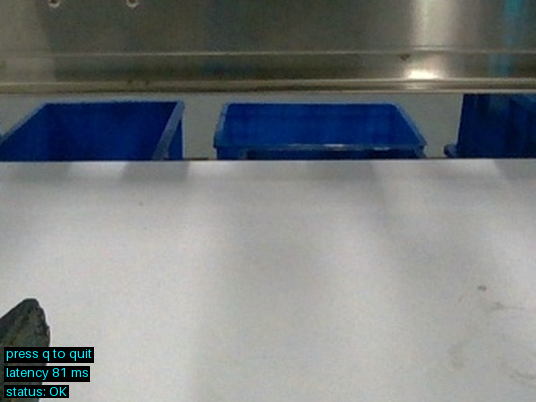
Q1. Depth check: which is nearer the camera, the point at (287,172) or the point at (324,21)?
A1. the point at (324,21)

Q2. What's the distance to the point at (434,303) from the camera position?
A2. 42.3 cm

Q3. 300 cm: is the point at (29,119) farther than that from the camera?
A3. no

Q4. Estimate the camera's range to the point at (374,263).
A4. 45.9 cm

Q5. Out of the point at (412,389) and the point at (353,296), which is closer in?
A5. the point at (412,389)

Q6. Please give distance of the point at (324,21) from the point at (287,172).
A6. 13.8 cm

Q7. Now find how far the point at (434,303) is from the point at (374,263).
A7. 5.3 cm

